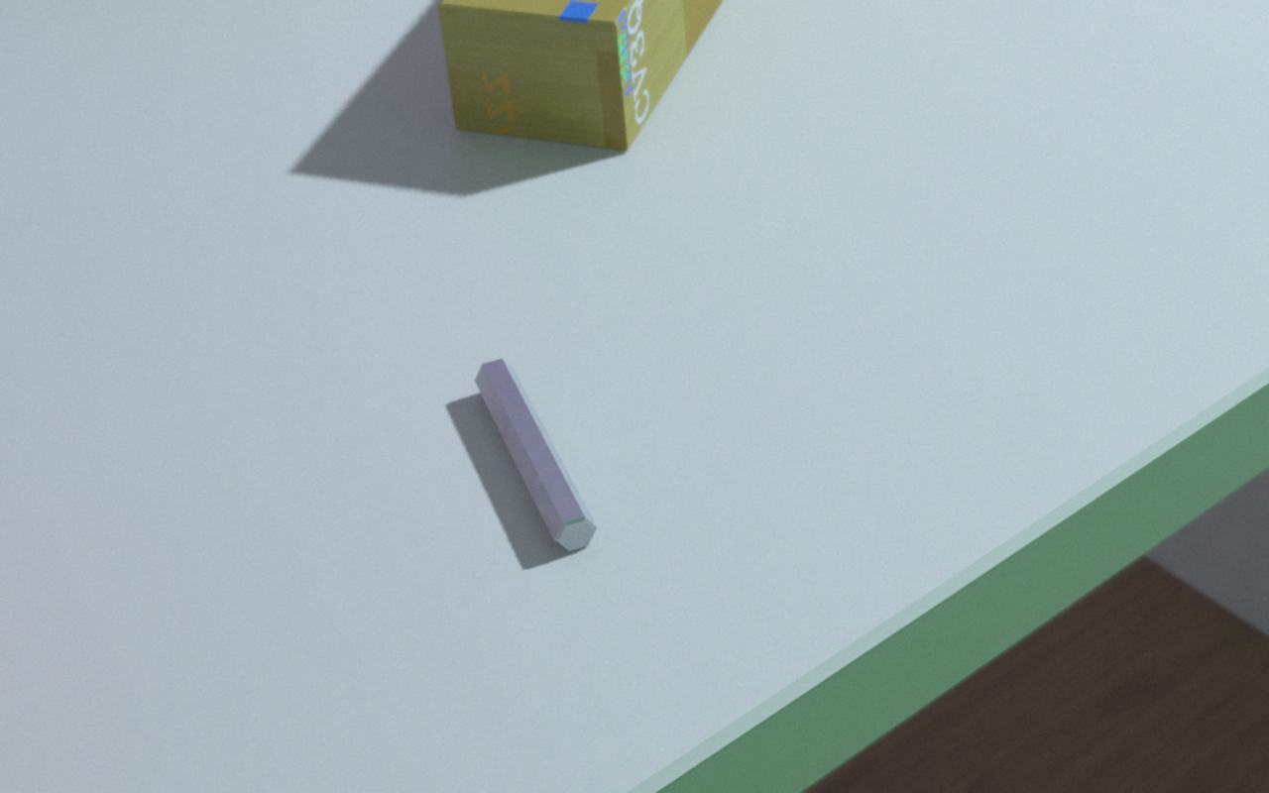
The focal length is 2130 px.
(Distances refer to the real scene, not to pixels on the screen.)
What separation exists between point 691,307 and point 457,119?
101 mm

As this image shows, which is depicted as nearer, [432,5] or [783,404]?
[783,404]

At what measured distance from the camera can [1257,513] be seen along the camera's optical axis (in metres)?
1.312

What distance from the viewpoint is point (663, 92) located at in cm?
55.3

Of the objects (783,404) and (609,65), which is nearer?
(783,404)

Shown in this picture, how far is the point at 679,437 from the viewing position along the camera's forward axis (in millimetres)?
446

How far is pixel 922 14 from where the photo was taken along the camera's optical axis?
0.577 meters

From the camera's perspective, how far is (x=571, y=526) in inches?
16.41

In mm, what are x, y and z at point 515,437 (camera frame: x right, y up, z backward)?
(-25, -8, -439)

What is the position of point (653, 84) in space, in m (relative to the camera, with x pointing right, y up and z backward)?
(0.005, 0.080, -0.544)

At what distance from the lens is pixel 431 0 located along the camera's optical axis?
0.605 meters

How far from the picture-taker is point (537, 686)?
39.3 cm

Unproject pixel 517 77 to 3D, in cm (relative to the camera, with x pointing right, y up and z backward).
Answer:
(-2.9, 7.9, -53.1)

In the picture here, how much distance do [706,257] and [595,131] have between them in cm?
5.7

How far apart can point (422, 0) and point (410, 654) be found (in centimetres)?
26.0

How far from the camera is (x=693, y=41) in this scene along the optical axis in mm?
570

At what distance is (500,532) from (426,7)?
0.736 ft

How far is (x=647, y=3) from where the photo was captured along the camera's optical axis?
1.740 feet

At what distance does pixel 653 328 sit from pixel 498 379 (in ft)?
0.138

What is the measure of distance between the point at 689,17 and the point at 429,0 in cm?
8.4

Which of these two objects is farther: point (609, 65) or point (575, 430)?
point (609, 65)

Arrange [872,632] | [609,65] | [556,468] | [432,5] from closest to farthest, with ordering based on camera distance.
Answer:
[872,632] → [556,468] → [609,65] → [432,5]

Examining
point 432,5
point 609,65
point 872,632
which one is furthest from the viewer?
point 432,5
